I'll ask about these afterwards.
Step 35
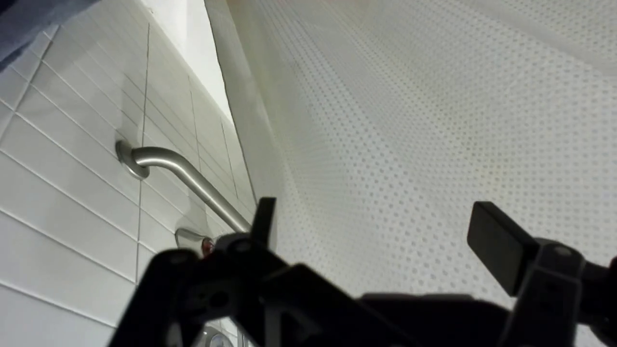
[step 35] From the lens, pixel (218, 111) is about 1.56 m away.
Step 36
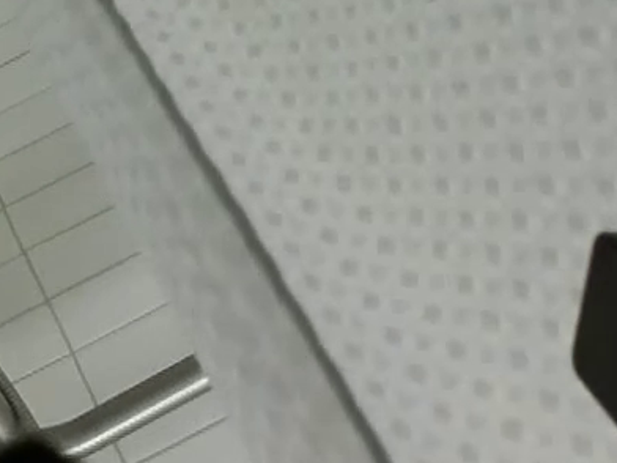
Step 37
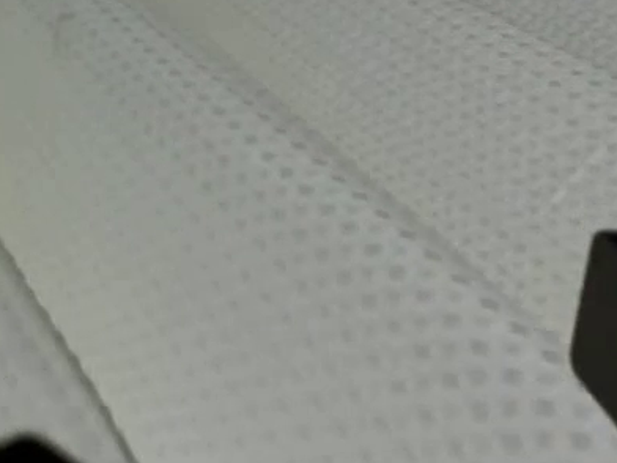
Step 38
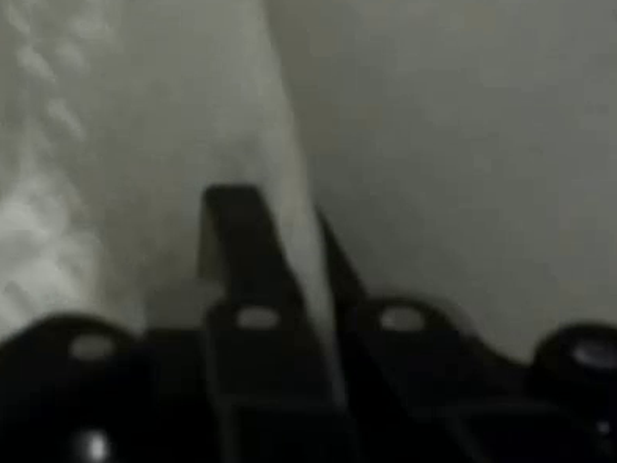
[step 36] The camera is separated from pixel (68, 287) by 1.29 m.
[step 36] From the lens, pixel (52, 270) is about 1.31 m away.
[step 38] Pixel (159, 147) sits 0.19 m from the camera.
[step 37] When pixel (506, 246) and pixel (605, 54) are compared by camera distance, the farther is pixel (605, 54).
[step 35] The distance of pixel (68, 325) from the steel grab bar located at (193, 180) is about 0.37 m.
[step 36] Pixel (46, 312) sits 1.27 m from the camera.
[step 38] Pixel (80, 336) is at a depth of 0.12 m.
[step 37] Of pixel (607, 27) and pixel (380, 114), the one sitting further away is pixel (607, 27).
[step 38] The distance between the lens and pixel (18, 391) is 0.11 m.
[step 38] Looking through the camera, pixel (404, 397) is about 0.12 m away.
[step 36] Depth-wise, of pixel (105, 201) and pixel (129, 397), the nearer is pixel (129, 397).
